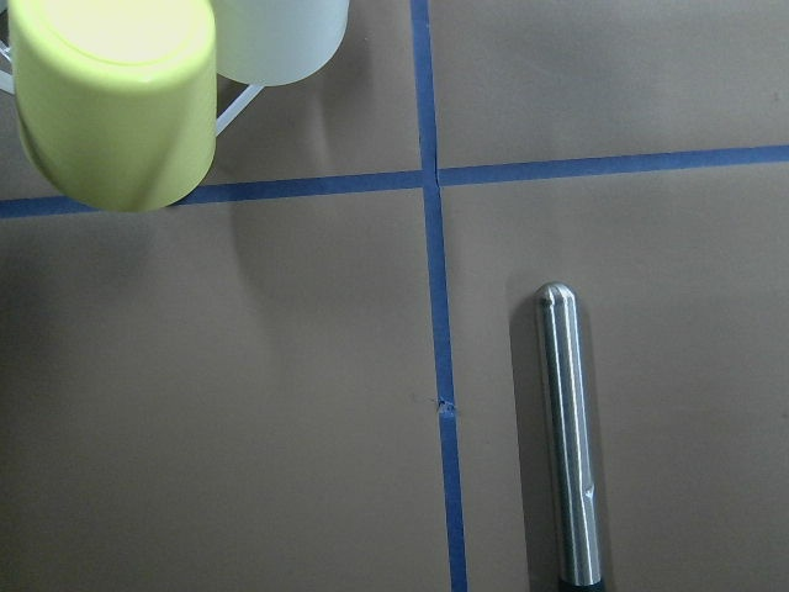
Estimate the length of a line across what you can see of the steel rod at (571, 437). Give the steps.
Actual size ≈ 2.0 cm
Edge pixels: (552, 439), (588, 436)
Size in pixels = √((588 − 552)² + (439 − 436)²) = 36 px
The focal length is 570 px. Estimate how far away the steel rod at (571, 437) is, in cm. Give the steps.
Depth = focal length × actual size ÷ size in pixels = 570 × 2.0 ÷ 36 = 31.7 cm
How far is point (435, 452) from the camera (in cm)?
33.7
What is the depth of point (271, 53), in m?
0.220
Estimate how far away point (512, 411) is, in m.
0.337
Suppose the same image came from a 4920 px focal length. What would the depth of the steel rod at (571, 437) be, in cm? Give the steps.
Depth = focal length × actual size ÷ size in pixels = 4920 × 2.0 ÷ 36 = 273.3 cm
